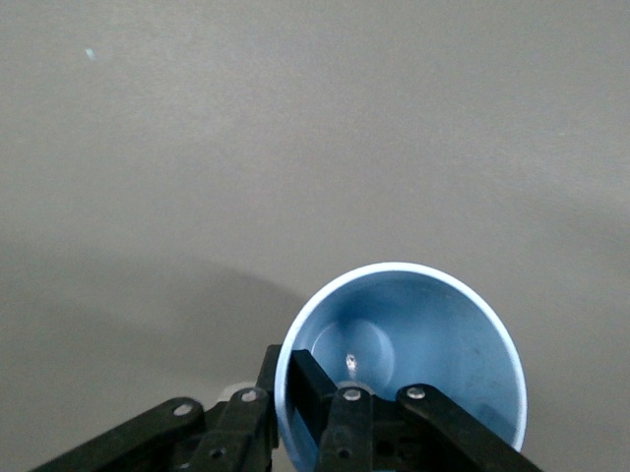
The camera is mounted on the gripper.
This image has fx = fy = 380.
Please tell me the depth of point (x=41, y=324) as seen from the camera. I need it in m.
0.26
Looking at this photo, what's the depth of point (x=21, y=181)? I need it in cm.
26
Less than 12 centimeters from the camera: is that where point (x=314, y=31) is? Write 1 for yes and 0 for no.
0
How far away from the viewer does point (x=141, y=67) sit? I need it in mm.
258
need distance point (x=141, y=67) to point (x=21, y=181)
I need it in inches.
4
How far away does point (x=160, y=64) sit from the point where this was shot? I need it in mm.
259
